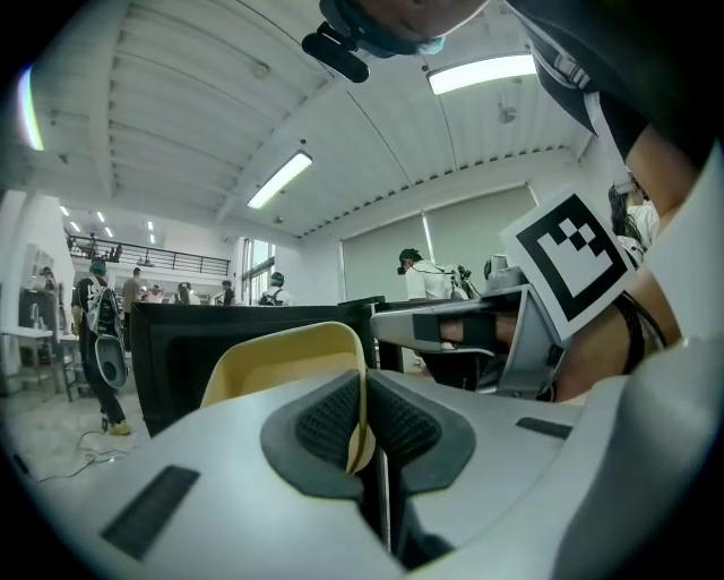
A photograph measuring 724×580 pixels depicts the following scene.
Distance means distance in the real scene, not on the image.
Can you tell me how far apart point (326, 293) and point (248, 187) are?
2.582 metres

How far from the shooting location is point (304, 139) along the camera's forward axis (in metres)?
1.655

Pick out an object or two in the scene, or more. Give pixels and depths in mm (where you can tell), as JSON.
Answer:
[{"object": "fridge", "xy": [210, 340]}, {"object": "container", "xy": [282, 357], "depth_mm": 152}]

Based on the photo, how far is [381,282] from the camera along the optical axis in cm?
326.7

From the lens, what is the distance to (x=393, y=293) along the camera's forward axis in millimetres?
3156

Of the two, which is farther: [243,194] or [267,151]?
[243,194]

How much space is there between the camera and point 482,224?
7.719ft

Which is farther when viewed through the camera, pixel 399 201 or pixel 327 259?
pixel 327 259

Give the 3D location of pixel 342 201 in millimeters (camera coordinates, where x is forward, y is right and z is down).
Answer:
(3061, -364, -1620)

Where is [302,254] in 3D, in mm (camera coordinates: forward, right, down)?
(4189, -1497, -799)

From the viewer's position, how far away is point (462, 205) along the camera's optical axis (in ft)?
8.171

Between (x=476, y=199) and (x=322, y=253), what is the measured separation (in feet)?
10.699

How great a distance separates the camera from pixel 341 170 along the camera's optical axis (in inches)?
89.63

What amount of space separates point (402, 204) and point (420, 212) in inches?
14.15

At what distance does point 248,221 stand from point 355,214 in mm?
2334

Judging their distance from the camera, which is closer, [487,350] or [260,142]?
[487,350]

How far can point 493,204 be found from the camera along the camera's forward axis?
2.225 meters

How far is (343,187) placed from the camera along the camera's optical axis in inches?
105.52
